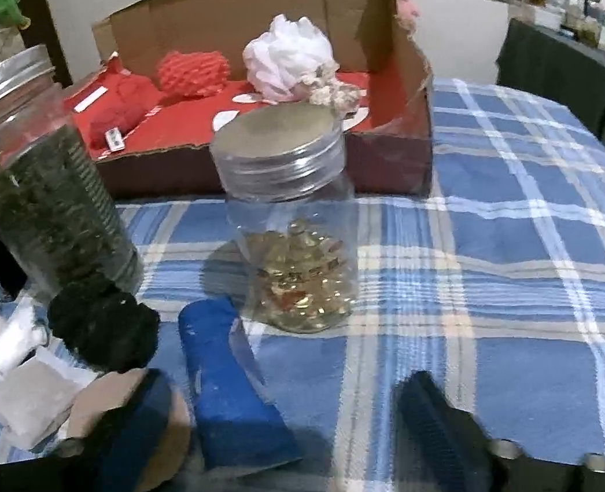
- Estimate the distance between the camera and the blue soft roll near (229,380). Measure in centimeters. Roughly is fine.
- ~11 centimetres
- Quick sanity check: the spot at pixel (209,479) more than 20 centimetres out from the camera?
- No
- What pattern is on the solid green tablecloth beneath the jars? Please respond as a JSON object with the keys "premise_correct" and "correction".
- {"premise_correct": false, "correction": "The tablecloth is not solid green; it is blue with a plaid pattern that includes white and beige stripes."}
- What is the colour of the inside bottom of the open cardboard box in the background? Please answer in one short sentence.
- The inside bottom of the box is red.
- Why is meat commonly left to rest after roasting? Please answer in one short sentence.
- Resting helps the meat retain its juices when it is carved.
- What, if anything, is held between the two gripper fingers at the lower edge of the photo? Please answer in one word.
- Nothing
